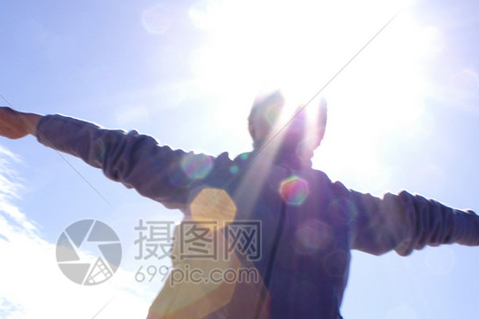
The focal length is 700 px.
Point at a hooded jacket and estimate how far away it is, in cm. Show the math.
Location: (257, 256)
Edge pixels: (36, 132), (477, 242)
Size in pixels = sqrt((477 - 36)**2 + (242 - 132)**2) = 455 px
Real size ~ 113.4 cm
Distance from the camera = focal length * real size / size in pixels = 700 * 113.4 / 455 = 174.5 cm
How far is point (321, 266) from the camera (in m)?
1.74
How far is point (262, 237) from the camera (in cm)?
173.1
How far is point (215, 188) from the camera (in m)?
1.78
